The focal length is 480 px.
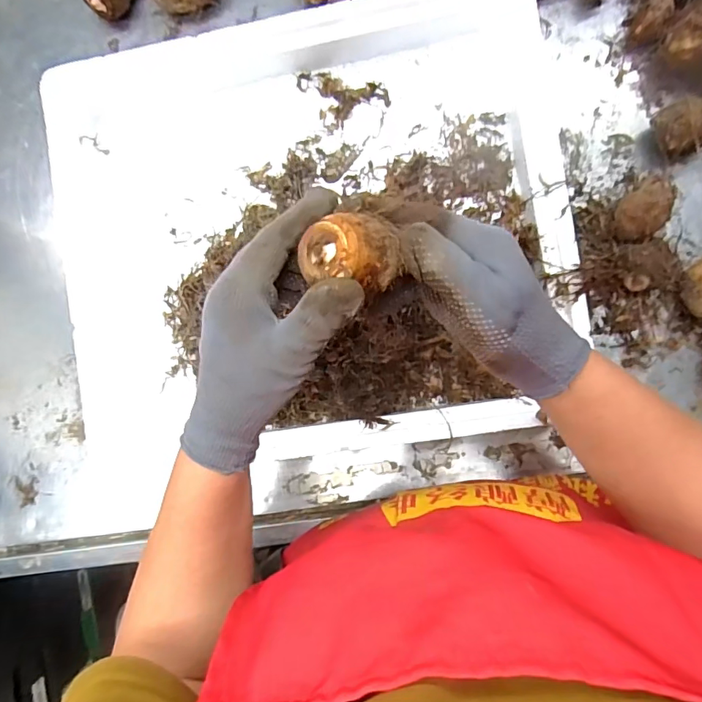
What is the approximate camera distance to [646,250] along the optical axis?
0.41m

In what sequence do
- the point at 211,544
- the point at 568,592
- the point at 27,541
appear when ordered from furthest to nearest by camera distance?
the point at 27,541 → the point at 211,544 → the point at 568,592

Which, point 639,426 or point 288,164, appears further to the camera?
point 288,164

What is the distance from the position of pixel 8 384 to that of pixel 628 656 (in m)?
0.57

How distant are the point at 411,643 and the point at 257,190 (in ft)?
1.32

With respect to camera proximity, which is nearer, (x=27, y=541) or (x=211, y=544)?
(x=211, y=544)

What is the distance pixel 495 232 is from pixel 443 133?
0.21 metres

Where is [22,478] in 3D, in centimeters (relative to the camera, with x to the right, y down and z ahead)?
(-34.0, 13.3, 48.6)

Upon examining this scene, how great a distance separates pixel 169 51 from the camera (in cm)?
43.8

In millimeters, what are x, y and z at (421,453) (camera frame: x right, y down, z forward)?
(68, 98, 448)

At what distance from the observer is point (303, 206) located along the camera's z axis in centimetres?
26.9

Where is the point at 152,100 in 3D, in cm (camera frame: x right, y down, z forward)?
(-18.6, -23.4, 45.9)

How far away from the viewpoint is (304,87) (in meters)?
0.46

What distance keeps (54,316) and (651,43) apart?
25.17 inches

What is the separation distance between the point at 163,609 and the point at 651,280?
1.496 feet

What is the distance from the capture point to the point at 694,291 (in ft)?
1.38

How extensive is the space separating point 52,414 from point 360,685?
454 mm

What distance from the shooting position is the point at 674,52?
0.44m

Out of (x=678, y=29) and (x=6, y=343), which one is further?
(x=6, y=343)

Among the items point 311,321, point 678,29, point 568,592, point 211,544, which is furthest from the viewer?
point 678,29

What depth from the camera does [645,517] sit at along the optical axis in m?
0.29

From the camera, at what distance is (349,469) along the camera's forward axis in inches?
17.80

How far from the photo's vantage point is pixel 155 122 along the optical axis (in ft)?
1.53
